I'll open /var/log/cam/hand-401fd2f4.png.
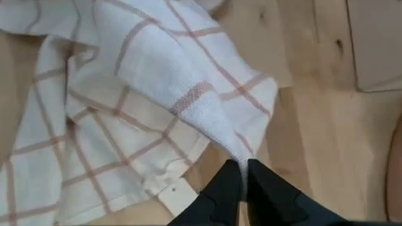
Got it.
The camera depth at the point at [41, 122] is 27.7 centimetres.
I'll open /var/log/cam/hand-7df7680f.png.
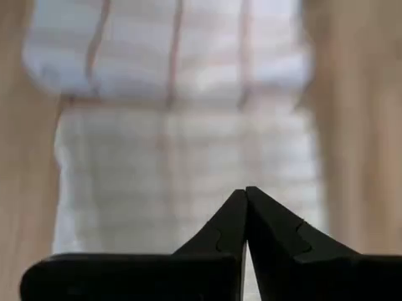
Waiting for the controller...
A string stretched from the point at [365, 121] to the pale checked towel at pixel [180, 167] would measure 19.5 centimetres.
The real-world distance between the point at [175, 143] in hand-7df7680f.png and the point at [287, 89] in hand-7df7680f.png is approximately 12.5 centimetres.
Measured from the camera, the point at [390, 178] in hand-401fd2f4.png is 30.9 centimetres away.
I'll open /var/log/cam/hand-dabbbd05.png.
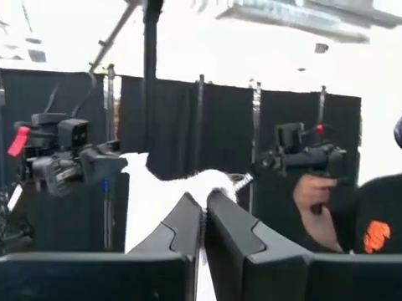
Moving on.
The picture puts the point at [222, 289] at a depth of 7.9 centimetres.
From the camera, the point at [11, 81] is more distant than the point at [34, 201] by 57.9 centimetres.
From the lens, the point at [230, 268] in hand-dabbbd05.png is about 7.1 centimetres away.
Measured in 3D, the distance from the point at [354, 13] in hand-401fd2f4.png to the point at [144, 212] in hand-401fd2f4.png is 34.1 centimetres.
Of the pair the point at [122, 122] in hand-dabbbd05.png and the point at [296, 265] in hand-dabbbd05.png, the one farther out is the point at [122, 122] in hand-dabbbd05.png.
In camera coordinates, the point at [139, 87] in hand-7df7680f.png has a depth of 25.5 centimetres.
